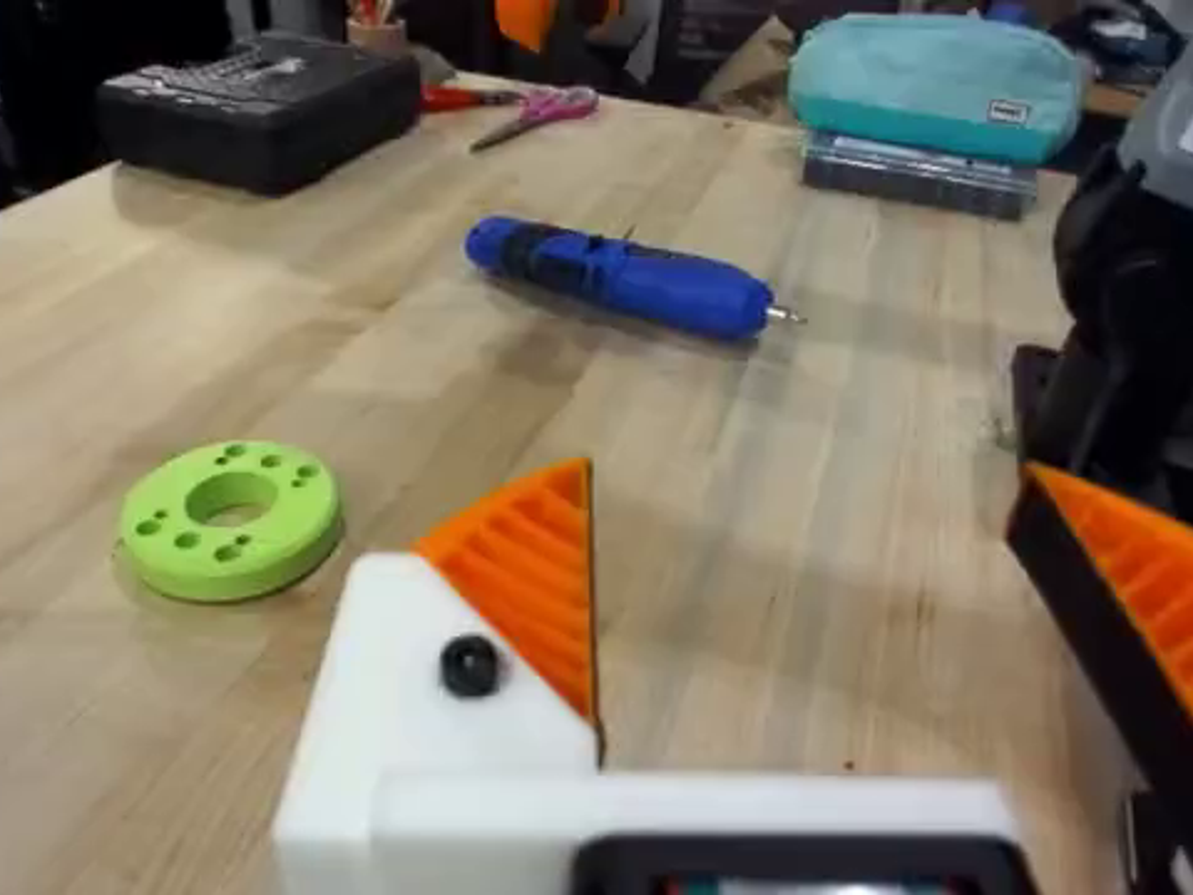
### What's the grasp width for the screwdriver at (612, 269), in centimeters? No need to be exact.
approximately 5 cm

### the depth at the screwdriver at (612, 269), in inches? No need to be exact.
approximately 22 in

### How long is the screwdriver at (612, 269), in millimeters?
approximately 225 mm

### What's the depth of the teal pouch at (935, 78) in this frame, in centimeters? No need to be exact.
approximately 74 cm

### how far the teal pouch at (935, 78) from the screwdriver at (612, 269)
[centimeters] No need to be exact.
approximately 38 cm

